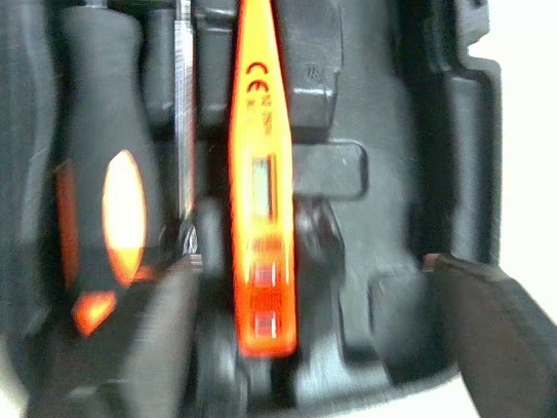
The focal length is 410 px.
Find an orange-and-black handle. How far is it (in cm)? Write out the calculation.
Pixel: (108, 179)
Edge pixels: (58, 172), (156, 165)
Apparent size = sqrt((156 - 58)^2 + (172 - 165)^2) = 98 px
Physical size ≈ 2.5 cm
Depth = focal length * physical size / apparent size = 410 * 2.5 / 98 = 10.5 cm
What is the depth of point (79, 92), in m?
0.104
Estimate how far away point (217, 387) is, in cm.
11.2
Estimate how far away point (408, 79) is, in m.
0.143
